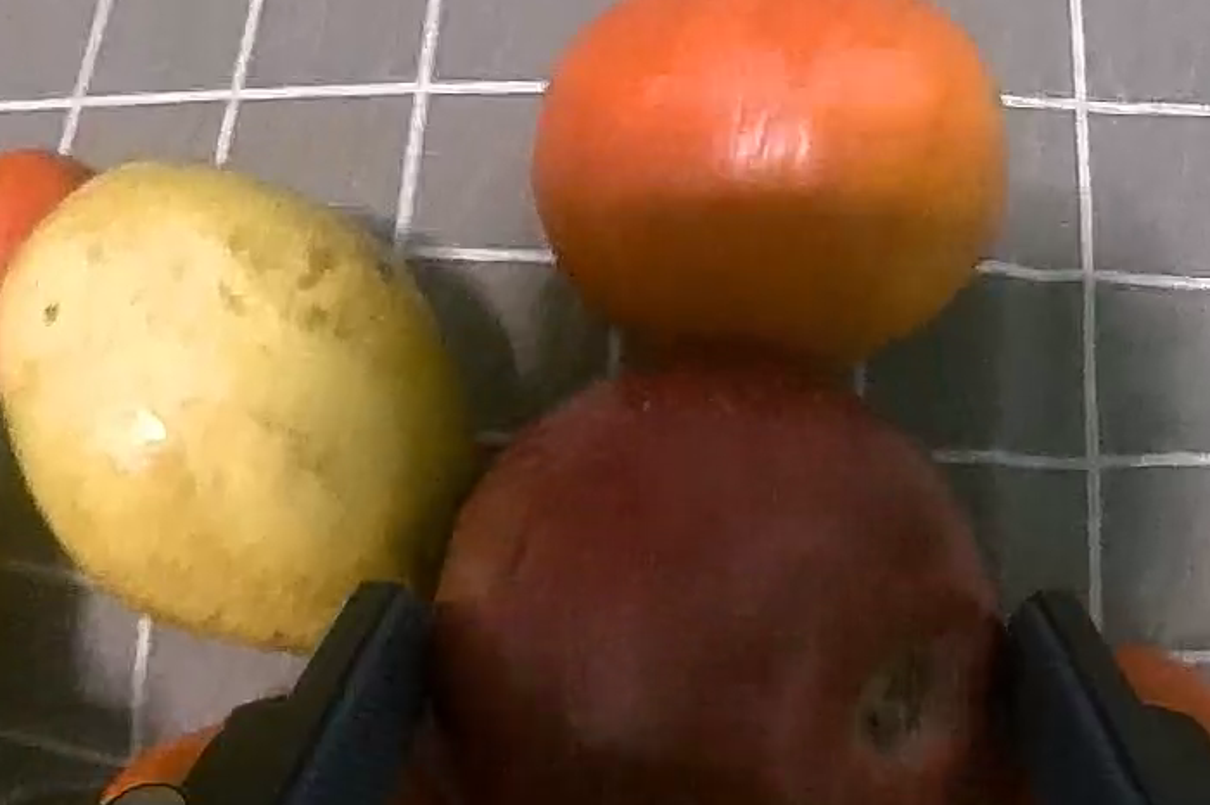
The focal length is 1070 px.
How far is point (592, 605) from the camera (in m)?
0.093
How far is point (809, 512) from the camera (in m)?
0.097
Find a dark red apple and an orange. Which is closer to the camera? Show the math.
Dark red apple: at (714, 641), depth ≈ 8.8 cm
Orange: at (771, 142), depth ≈ 12.4 cm
Depths: 8.8 < 12.4
Closer to the camera: dark red apple
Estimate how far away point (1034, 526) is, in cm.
16.5
